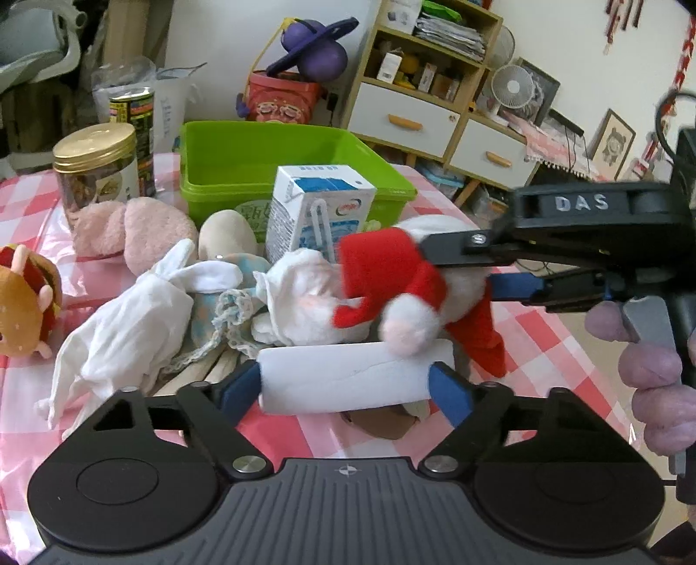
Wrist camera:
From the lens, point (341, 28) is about 77 cm away.
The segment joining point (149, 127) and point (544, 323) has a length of 51 cm.
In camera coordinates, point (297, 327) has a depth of 19 cm.
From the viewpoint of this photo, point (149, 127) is 27 cm away.
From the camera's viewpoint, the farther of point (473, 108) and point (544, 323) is point (473, 108).
